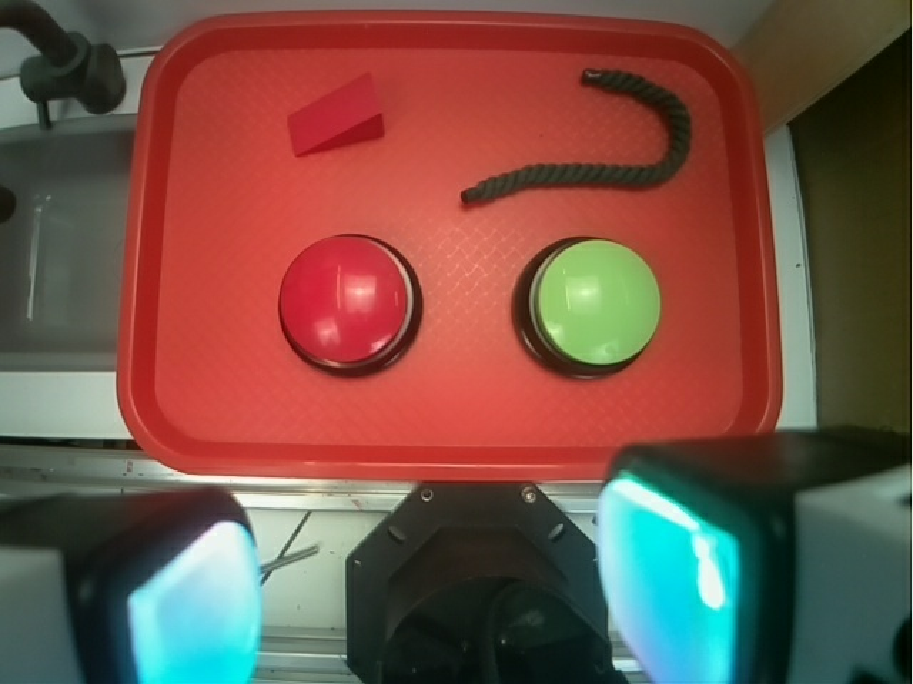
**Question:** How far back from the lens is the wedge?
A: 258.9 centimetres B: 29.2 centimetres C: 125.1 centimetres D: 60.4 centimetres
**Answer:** B: 29.2 centimetres

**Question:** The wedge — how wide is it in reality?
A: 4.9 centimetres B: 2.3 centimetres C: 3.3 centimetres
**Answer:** C: 3.3 centimetres

